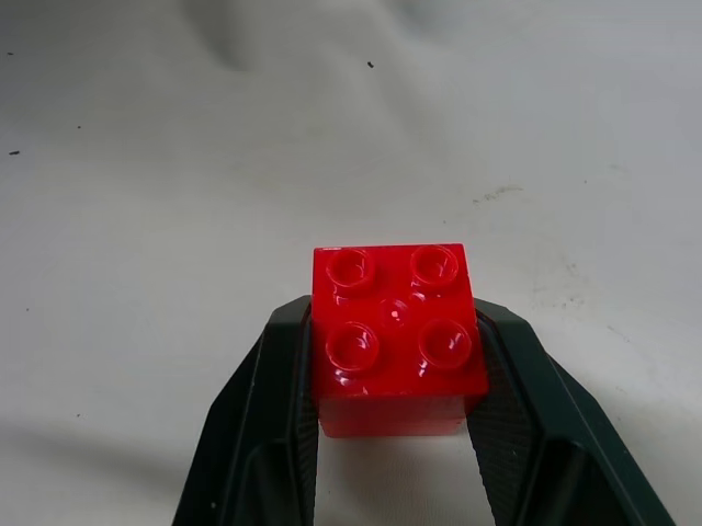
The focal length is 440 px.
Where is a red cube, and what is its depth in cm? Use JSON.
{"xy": [398, 364], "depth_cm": 7.5}
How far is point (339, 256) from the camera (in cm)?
8.2
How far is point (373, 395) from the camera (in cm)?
7.3
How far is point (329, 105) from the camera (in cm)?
14.9
